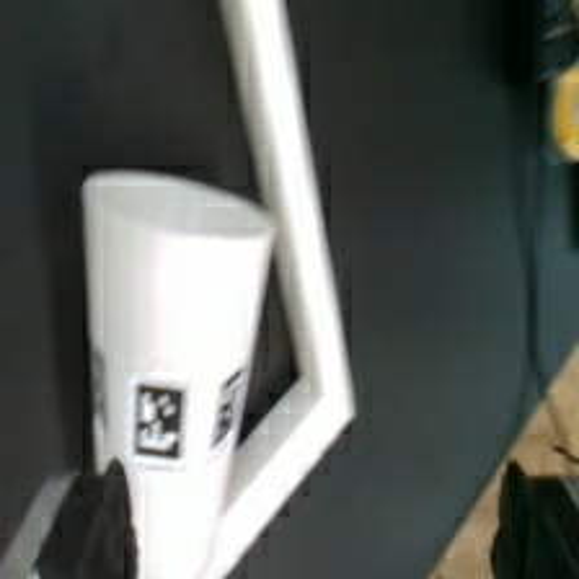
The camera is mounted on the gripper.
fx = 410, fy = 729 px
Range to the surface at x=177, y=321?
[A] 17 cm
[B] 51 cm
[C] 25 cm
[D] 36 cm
A
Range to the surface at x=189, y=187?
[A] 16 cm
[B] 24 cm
B
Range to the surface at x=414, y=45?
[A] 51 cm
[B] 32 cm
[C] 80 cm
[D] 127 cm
B
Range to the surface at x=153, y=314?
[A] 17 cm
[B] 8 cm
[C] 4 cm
A
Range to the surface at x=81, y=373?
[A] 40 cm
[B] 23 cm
B
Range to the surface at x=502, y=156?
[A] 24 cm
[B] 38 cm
B
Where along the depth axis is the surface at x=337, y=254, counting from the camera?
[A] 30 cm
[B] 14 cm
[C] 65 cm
A
